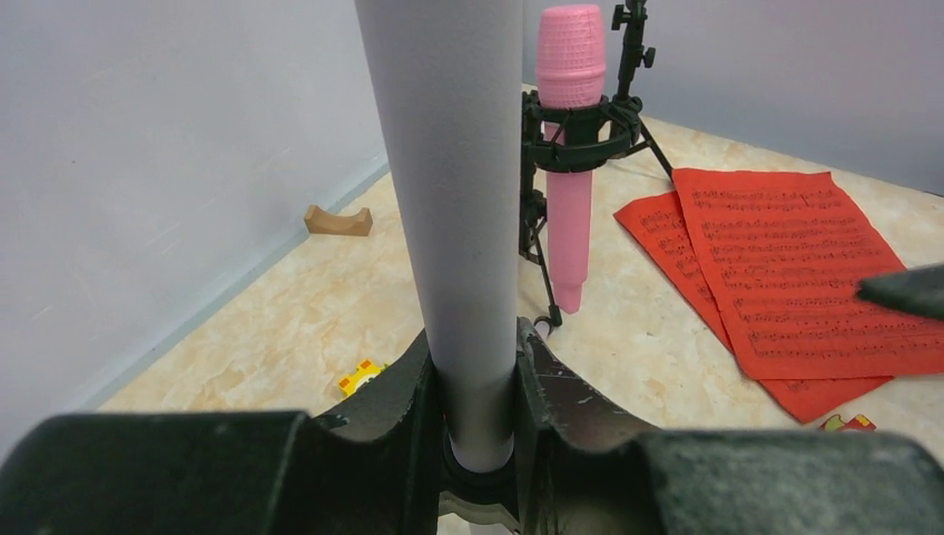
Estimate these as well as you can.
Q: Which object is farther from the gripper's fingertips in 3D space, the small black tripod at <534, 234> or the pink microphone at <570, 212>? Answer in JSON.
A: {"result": "small black tripod"}
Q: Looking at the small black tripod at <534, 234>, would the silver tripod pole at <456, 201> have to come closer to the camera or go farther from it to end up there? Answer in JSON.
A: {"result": "farther"}
